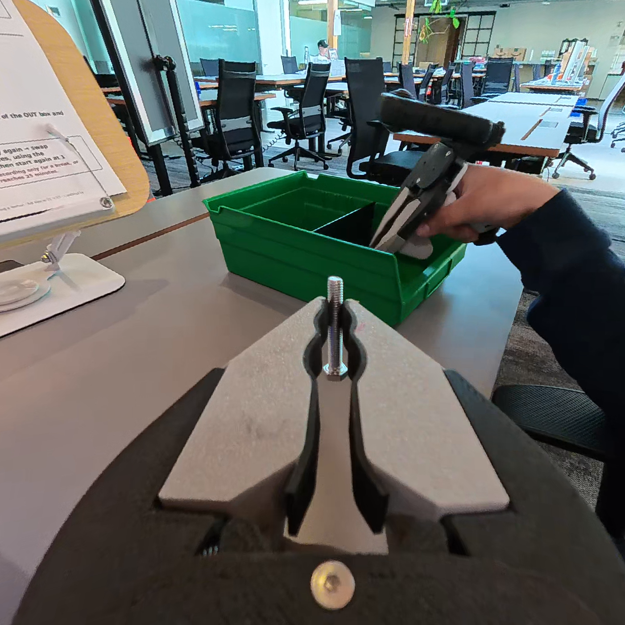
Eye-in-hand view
From this vantage point, how far off is the point at (70, 366)? Reply in plain English. Depth: 37.6 cm.
Could you estimate how far the dark sleeve seen at (603, 300) is from the camera? Reply in plain English. Somewhere near 32.6 cm.
Work out how far the green bin seen at (325, 263) is from the camera's viewpoint. Reply in plain English. The depth is 40.6 cm.
